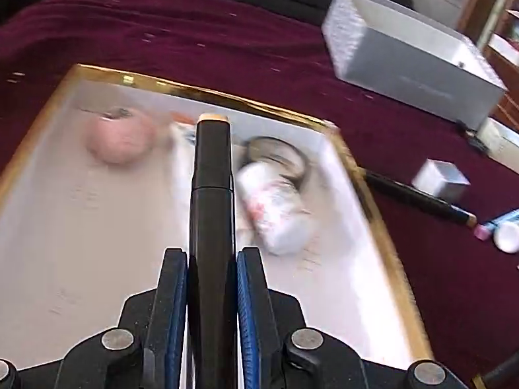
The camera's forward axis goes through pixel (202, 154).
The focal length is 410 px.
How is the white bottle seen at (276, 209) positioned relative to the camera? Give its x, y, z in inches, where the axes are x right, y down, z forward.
(1.7, 1.2, 10.0)
